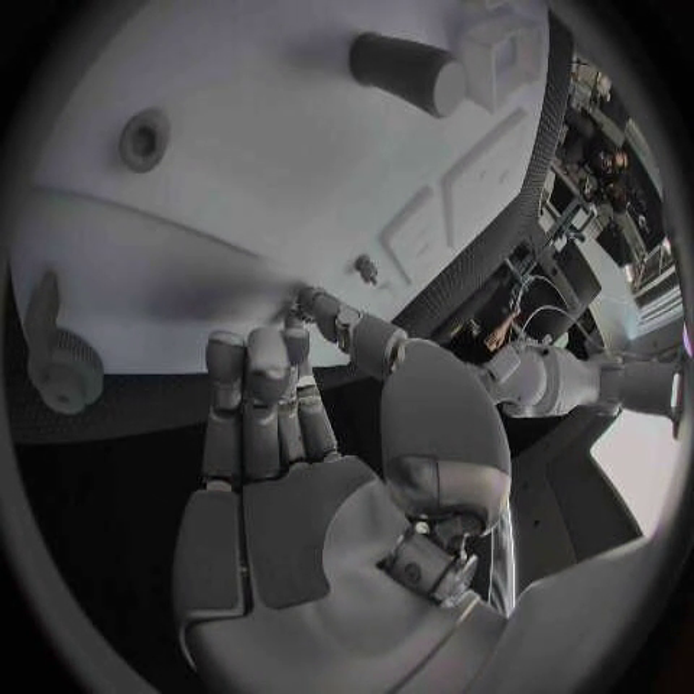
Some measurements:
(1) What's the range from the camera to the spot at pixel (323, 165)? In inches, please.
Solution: Approx. 2.8 in.
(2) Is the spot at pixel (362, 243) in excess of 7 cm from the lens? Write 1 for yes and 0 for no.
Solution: 1
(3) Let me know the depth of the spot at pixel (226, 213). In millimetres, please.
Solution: Approx. 62 mm.
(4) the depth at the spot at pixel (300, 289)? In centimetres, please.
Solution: Approx. 14.0 cm.
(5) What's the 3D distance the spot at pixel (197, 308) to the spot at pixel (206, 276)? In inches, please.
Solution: Approx. 0.8 in.
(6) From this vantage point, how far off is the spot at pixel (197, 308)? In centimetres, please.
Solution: Approx. 9.9 cm.
